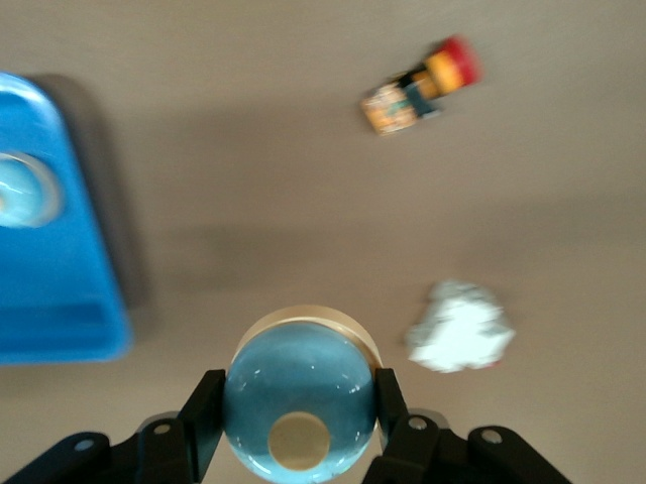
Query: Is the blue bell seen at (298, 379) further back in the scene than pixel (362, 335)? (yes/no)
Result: no
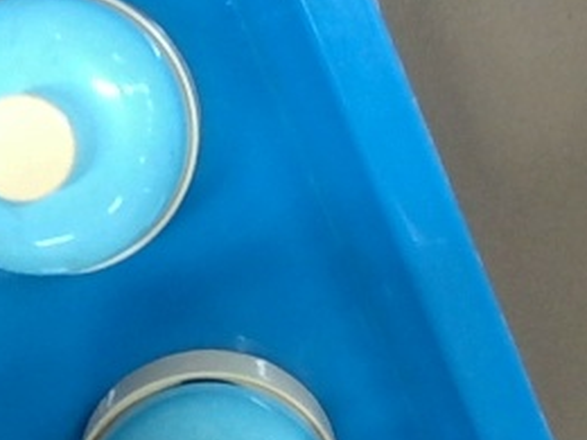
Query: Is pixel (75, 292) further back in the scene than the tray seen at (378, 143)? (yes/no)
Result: yes
